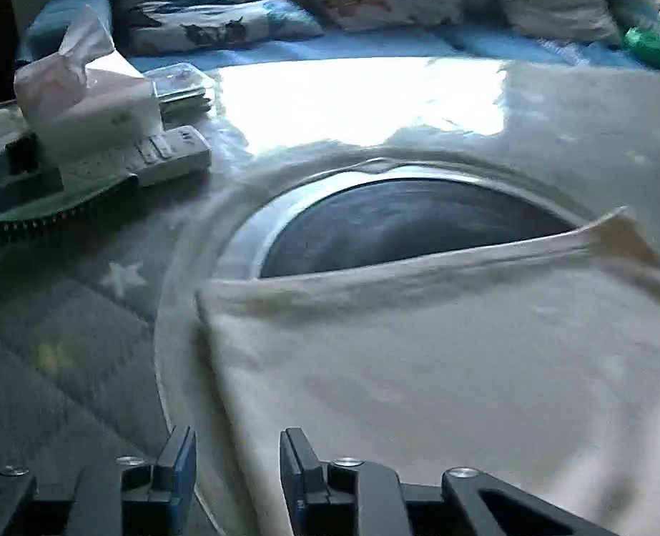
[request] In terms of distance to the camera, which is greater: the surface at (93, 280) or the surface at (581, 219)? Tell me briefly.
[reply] The surface at (581, 219).
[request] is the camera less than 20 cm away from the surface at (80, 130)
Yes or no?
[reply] No
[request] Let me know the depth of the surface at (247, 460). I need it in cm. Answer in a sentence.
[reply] I'd estimate 18.5 cm.
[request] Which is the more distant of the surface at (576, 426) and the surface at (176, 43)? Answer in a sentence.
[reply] That would be the surface at (176, 43).
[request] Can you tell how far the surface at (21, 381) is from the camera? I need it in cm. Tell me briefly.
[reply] Somewhere near 20.5 cm.
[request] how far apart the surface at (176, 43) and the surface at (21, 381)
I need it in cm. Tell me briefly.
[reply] About 146.0 cm, straight-line.
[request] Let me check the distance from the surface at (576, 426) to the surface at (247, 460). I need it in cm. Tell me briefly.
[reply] Looks like 14.5 cm.
